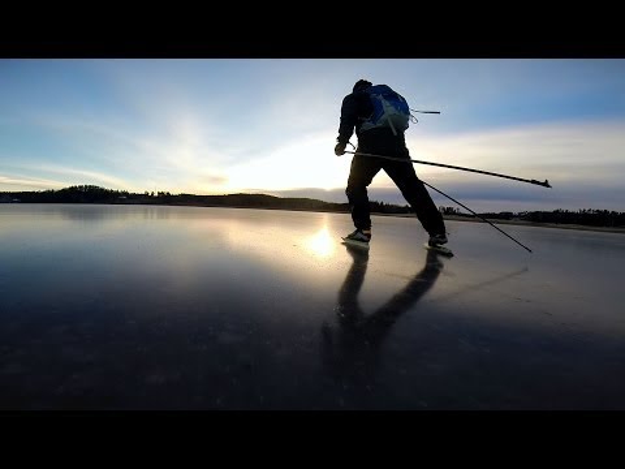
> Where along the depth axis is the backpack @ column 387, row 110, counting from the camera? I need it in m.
~2.86m
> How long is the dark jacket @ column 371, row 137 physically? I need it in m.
~0.71m
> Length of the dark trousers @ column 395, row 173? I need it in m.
~1.03m
